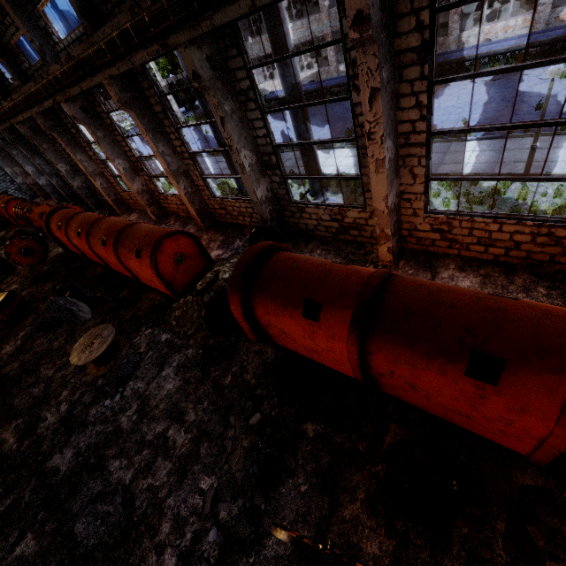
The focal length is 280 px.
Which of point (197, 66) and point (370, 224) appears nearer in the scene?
point (197, 66)

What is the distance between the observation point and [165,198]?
1549 cm

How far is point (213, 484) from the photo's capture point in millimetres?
5922

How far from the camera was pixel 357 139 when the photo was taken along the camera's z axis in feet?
23.6

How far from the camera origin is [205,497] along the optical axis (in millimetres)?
5801

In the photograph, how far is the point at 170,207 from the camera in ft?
52.4

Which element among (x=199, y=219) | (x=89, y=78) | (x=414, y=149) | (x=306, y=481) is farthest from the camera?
(x=199, y=219)

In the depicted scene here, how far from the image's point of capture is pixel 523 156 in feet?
35.5

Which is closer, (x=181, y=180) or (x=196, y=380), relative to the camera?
(x=196, y=380)

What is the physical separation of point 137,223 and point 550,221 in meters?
13.2

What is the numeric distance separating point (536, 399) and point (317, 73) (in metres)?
29.5

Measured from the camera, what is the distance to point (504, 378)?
3.99 meters

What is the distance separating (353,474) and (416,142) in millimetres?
7101

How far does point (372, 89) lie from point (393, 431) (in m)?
6.67

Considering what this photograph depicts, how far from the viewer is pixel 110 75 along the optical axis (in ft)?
30.0

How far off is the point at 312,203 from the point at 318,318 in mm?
5188

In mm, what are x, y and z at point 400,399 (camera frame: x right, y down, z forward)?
(2418, 2400, 5840)

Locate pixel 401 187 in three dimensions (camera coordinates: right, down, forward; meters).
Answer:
(3.12, -2.50, 7.43)

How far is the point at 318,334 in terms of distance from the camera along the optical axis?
593cm

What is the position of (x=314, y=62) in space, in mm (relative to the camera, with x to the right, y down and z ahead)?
(3548, -24938, 31984)

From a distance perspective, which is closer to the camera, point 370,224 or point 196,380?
point 196,380

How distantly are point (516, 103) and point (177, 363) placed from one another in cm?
1904

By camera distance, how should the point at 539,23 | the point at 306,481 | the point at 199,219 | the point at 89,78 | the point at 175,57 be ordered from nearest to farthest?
1. the point at 306,481
2. the point at 89,78
3. the point at 199,219
4. the point at 539,23
5. the point at 175,57
